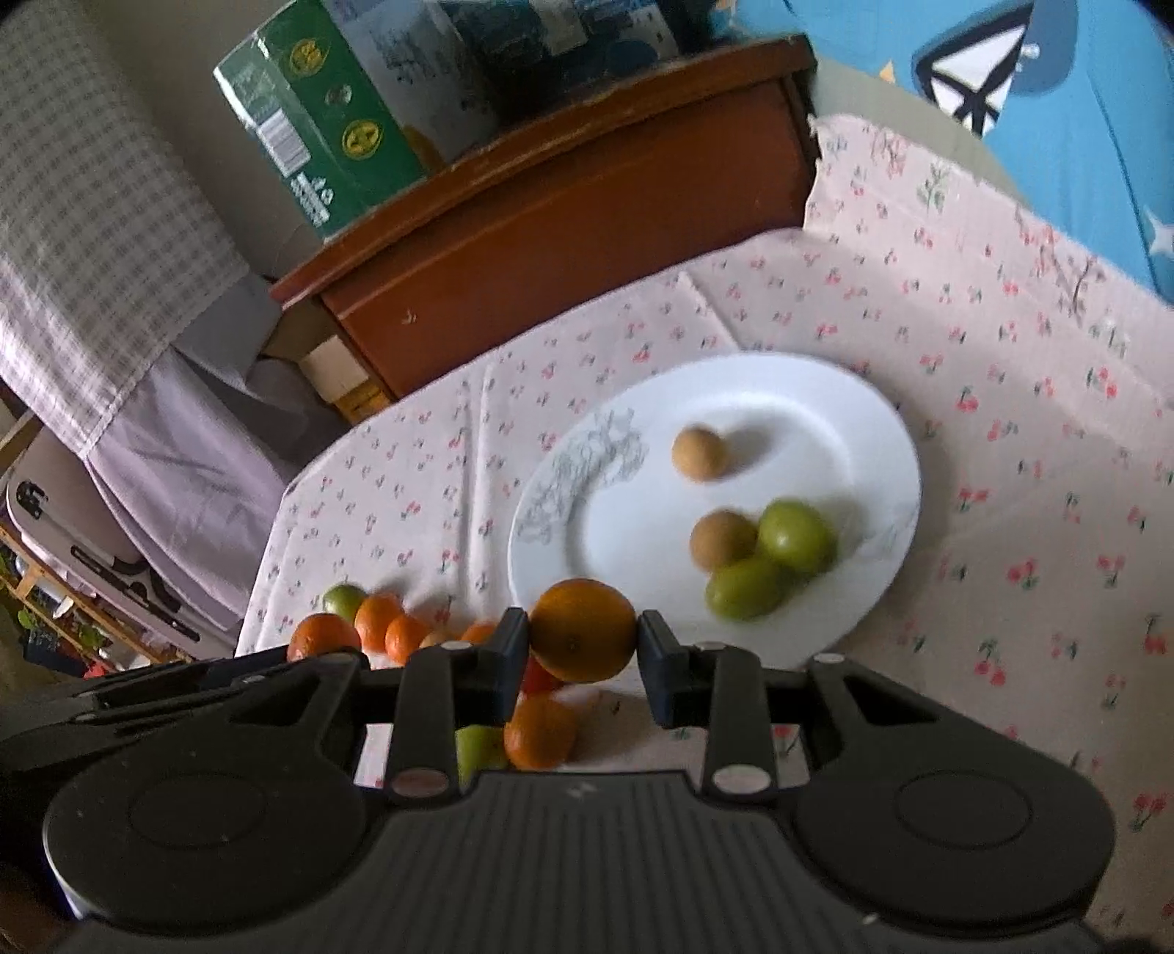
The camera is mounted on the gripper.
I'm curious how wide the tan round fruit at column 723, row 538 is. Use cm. ~2.8 cm
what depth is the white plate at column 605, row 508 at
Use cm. ~28.3 cm
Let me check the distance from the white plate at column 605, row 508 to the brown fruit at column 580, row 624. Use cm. ~14.9 cm
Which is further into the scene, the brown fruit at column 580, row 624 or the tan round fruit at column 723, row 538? the tan round fruit
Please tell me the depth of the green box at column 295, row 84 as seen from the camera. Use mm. ~278 mm
